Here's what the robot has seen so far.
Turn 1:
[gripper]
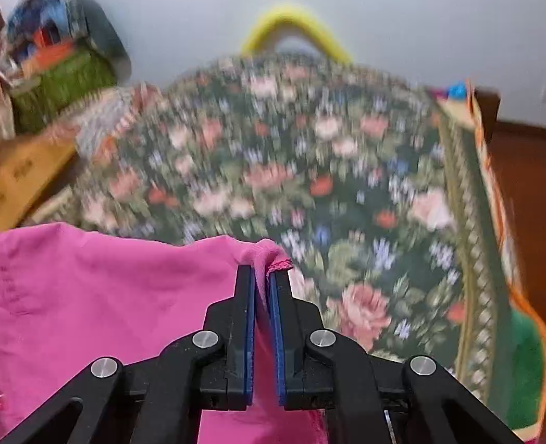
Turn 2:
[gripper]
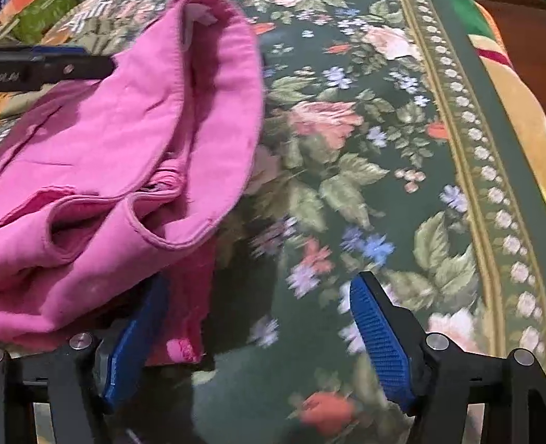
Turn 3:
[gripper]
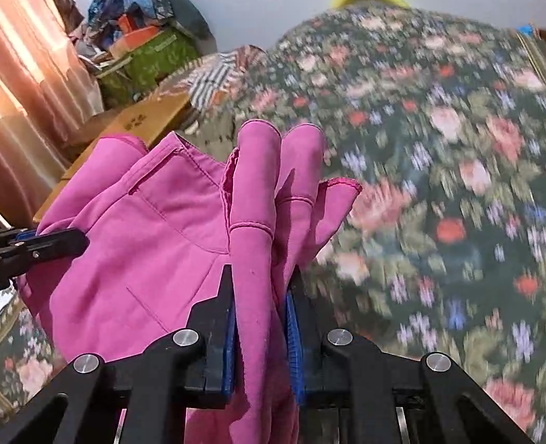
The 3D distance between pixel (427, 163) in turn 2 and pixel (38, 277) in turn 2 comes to 0.21 m.
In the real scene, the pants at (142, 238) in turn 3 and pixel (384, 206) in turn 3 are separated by 0.22 m, point to point.
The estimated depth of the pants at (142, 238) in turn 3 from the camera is 0.20 m.
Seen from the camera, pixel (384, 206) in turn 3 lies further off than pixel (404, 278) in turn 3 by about 0.05 m.
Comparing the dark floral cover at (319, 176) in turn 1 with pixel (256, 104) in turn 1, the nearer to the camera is the dark floral cover at (319, 176) in turn 1.
